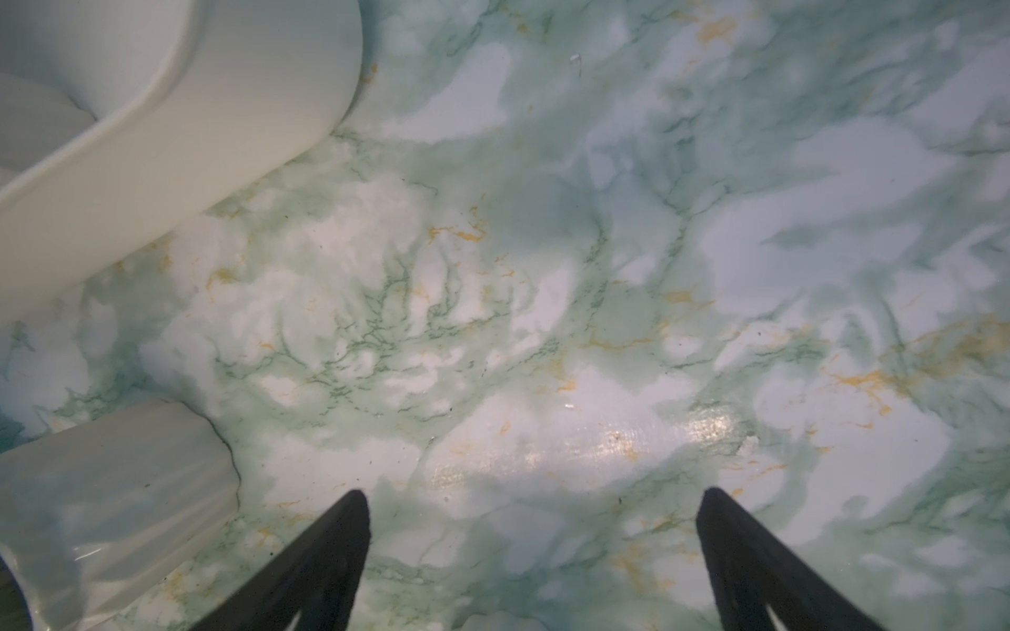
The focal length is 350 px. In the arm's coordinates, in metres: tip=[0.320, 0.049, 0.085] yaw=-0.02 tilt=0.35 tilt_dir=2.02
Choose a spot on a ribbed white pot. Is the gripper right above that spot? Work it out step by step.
Ribbed white pot: pixel (119, 491)
Spot straight below the gripper: (552, 397)
Gap right in the image ~ -0.204 m
Gap up in the image ~ -0.042 m
Image right, in the arm's axes = (cos(yaw), sin(yaw)) = (cos(-0.02), sin(-0.02)) = (1.000, -0.020)
Image up, in the arm's axes = (-sin(yaw), cos(yaw)) = (0.020, 1.000)
Move = gap right * image right + gap up * image up = -0.204 * (1.000, -0.020) + (-0.042) * (0.020, 1.000) = (-0.205, -0.038) m
Target = tip + move = (0.320, 0.049) + (-0.205, -0.038) = (0.115, 0.011) m
Distance to move = sqrt((-0.205)**2 + (-0.038)**2) = 0.208 m
Lined up (within 0.02 m)? 0.208 >= 0.02, so no
